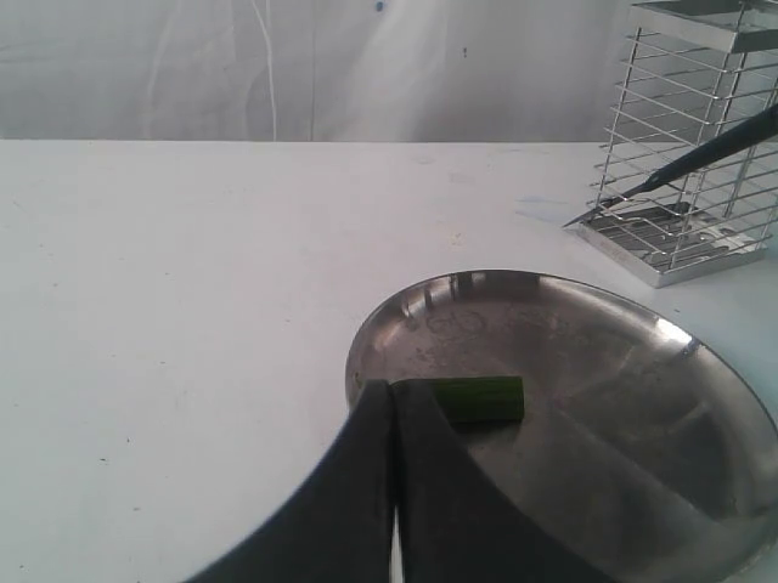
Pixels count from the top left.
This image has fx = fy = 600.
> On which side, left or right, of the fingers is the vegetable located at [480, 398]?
I'd say right.
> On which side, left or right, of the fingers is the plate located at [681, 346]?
I'd say right.
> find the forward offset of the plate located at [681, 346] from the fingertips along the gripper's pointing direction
27.5 centimeters or so.
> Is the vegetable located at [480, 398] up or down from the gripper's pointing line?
You'd move down.
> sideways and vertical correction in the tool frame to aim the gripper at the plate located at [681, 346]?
Go 20.4 centimeters right and 13.0 centimeters down.
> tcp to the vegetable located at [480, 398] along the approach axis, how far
Approx. 19.0 centimeters.
